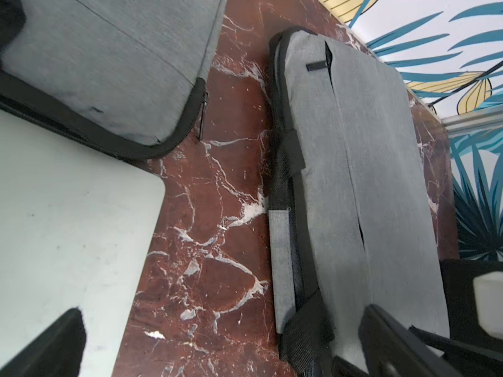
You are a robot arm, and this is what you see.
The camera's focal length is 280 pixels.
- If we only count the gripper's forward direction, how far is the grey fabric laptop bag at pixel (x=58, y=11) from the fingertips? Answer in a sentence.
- That'd be 12.6 centimeters.
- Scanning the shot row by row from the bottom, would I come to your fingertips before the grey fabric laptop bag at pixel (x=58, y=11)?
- Yes.
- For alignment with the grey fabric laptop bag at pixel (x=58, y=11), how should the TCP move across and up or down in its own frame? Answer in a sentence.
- The gripper should go 9.9 centimeters left and 8.6 centimeters up.
